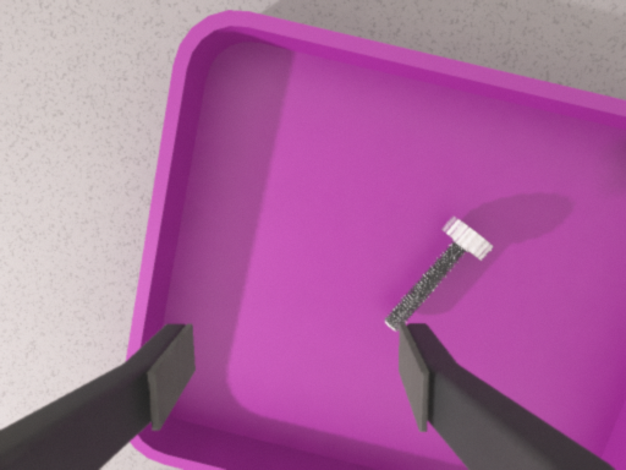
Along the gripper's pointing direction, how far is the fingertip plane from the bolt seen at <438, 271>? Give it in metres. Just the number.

0.069

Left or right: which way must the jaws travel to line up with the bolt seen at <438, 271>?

right

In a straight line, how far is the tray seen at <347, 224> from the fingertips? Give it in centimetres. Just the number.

9.2

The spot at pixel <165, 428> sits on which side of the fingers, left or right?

left

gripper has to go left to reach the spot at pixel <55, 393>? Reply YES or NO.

YES

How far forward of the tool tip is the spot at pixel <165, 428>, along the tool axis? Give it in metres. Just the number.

0.078

